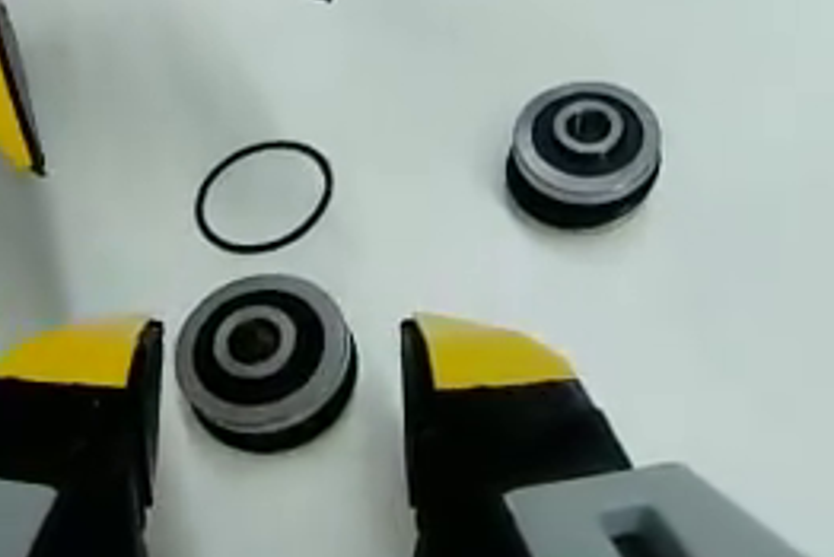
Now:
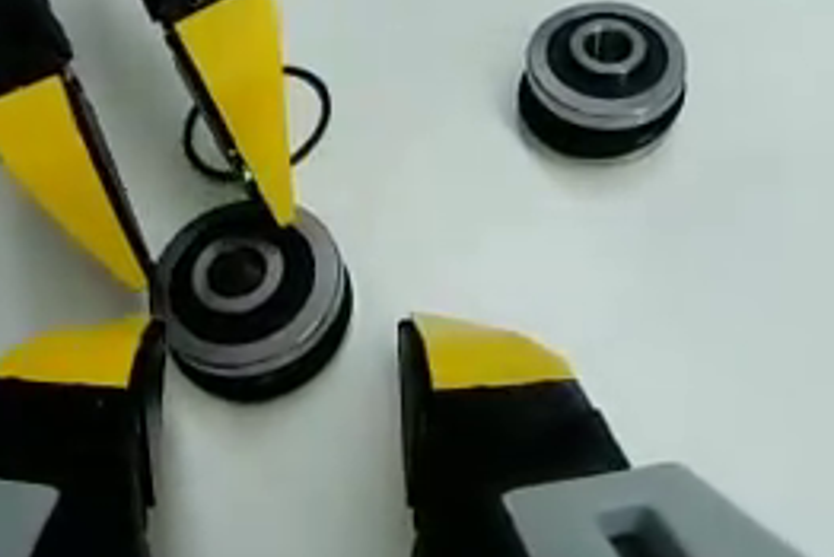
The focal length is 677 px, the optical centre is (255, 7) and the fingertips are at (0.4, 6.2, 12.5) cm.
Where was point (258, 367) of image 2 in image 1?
[273, 425]
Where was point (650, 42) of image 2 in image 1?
[627, 122]
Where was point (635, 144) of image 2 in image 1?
[615, 215]
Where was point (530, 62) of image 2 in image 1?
[516, 140]
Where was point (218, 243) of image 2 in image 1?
[236, 314]
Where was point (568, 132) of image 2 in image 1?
[552, 206]
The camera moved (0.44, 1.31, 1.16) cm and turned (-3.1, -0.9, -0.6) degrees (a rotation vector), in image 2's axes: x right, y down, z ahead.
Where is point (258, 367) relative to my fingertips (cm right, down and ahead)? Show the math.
In image 1: (273, 425)
Lens distortion: too large to triangulate
Depth by eye ≈ 11.5 cm
Right of the camera ≈ 0.1 cm
Down from the camera ≈ 6.8 cm
Offset = (right, down, depth) - fingertips = (0.1, 6.8, 11.5) - (0.4, 6.2, 12.5) = (-0.3, 0.6, -1.0) cm
If I closed now, would that point be between the fingertips? yes
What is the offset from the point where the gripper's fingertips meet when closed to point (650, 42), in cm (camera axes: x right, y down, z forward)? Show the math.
In image 1: (627, 122)
Lens distortion: too large to triangulate
Depth by eye ≈ 14.5 cm
Right of the camera ≈ 9.7 cm
Down from the camera ≈ 0.9 cm
Offset = (right, down, depth) - fingertips = (9.7, 0.9, 14.5) - (0.4, 6.2, 12.5) = (9.3, -5.3, 2.0) cm
If I closed now, would that point be between the fingertips? no
